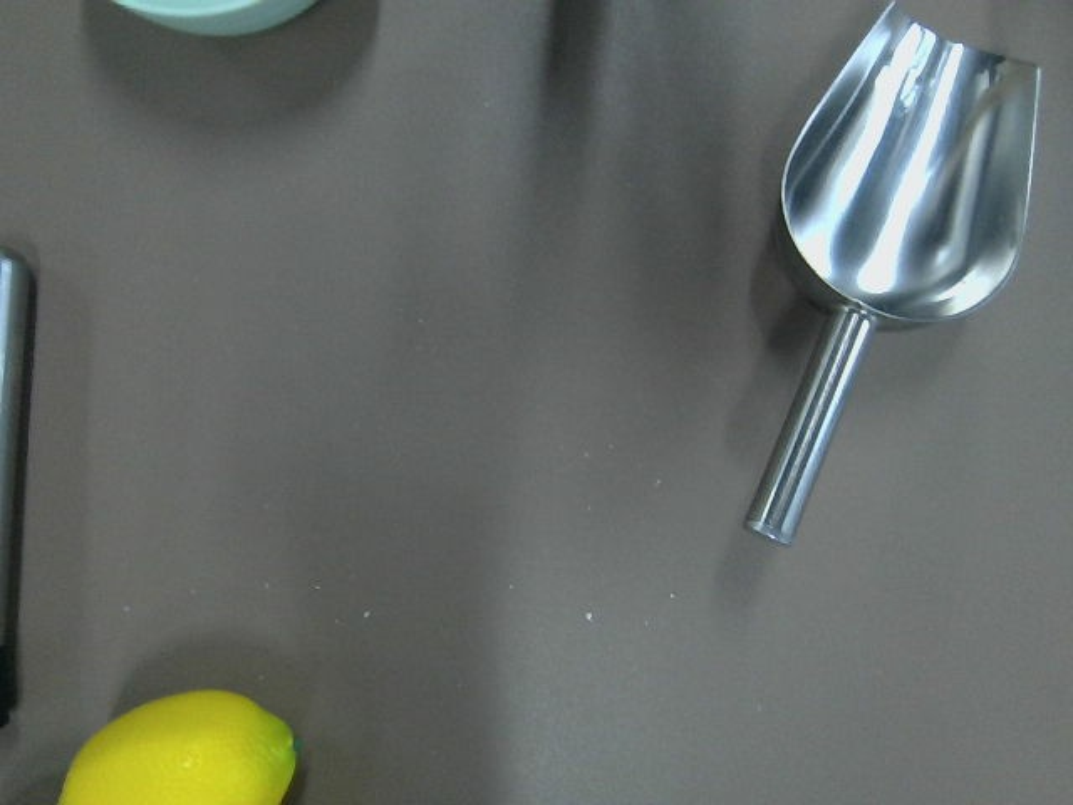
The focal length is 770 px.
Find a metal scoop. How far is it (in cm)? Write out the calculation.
Location: (907, 171)
Endpoints: (793, 269), (996, 291)
Size in pixels = sqrt((996 - 793)^2 + (291 - 269)^2) = 204 px
Real size ≈ 7.8 cm
Distance = focal length * real size / size in pixels = 770 * 7.8 / 204 = 29.4 cm
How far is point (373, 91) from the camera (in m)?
0.350
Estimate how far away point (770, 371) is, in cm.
34.2
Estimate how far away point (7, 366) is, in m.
0.329
